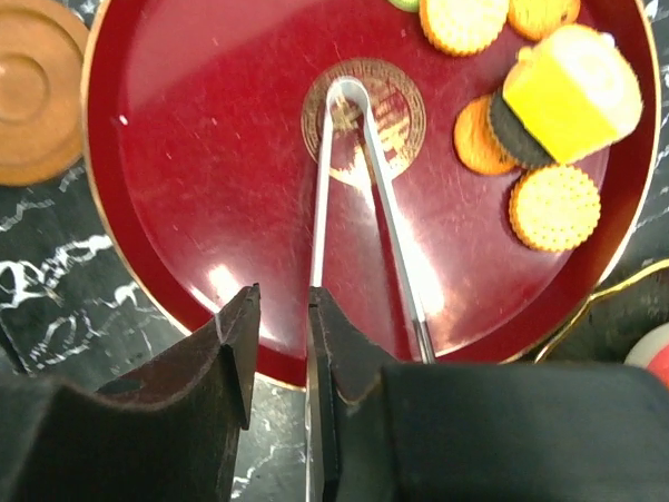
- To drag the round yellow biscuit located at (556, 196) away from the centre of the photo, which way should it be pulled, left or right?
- Right.
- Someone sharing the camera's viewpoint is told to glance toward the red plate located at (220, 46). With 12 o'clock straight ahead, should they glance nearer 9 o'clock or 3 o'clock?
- 9 o'clock.
